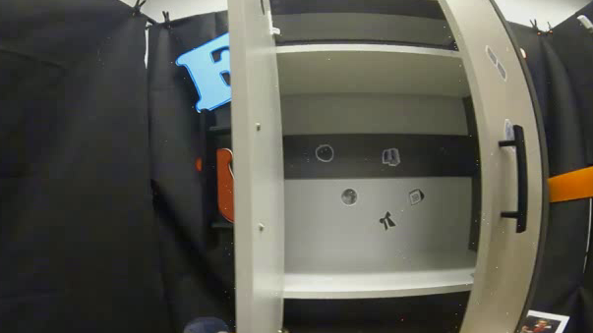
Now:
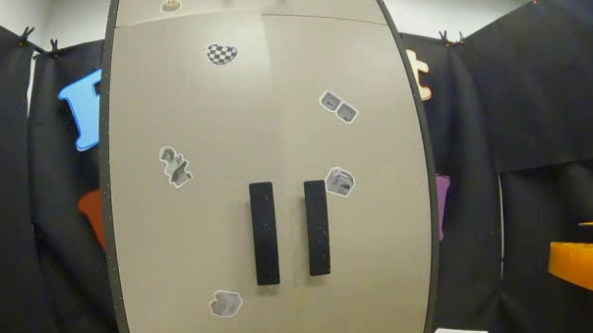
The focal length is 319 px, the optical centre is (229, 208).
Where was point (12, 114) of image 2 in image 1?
[133, 76]
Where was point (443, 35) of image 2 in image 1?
[533, 24]
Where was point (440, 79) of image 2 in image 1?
[536, 65]
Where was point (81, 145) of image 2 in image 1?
[200, 108]
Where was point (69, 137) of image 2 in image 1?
[188, 100]
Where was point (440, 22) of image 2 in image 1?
[532, 11]
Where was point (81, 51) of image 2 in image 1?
[195, 22]
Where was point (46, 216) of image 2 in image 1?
[164, 175]
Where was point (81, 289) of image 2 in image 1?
[192, 248]
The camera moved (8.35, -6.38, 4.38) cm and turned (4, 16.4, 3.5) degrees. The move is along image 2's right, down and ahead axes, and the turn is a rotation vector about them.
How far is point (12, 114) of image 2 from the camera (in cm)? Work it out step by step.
Match in image 1: (133, 76)
Lens distortion: too large to triangulate
Estimated depth ≈ 82.2 cm
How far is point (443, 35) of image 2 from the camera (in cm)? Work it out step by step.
Match in image 1: (533, 24)
Lens distortion: too large to triangulate
Estimated depth ≈ 86.3 cm
